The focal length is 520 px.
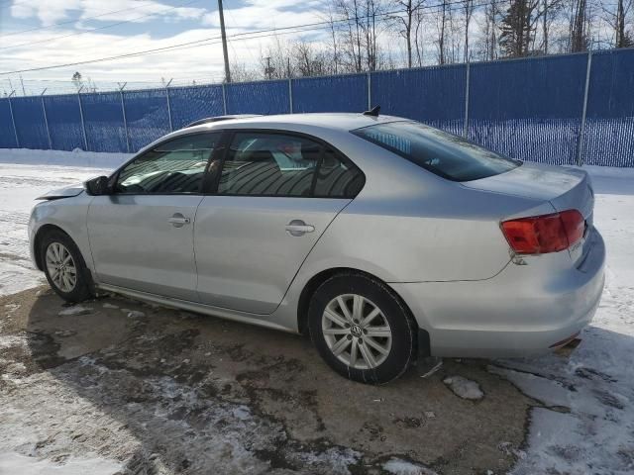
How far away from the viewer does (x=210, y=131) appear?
373cm

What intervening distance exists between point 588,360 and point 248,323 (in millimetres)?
2229

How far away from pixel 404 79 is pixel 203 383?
1070cm

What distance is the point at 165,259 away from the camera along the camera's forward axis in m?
3.82

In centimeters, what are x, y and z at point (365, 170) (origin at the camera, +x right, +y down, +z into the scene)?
(28, -39, 299)

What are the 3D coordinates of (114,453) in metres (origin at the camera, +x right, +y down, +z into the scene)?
(-1.02, 1.09, 2.59)

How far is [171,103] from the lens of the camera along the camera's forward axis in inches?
677

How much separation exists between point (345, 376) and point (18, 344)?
2.54m

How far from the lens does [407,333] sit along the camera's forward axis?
2.86 m

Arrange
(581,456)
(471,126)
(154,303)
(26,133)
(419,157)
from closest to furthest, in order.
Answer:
(581,456)
(419,157)
(154,303)
(471,126)
(26,133)

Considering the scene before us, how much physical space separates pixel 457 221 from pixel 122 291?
2914 millimetres

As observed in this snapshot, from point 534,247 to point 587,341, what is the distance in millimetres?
1392

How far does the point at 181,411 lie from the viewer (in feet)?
9.66

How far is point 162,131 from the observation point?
57.8 feet

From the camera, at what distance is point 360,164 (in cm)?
301

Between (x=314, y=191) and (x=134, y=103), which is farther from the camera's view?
(x=134, y=103)

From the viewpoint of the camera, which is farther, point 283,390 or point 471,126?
point 471,126

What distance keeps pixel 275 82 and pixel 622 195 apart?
9.50 meters

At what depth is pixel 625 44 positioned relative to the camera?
23656 mm

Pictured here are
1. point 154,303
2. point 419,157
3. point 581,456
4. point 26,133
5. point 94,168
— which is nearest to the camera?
point 581,456

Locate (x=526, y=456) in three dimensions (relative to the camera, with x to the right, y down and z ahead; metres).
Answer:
(1.00, 1.05, 2.46)

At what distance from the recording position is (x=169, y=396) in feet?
10.2

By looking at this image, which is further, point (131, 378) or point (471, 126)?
point (471, 126)
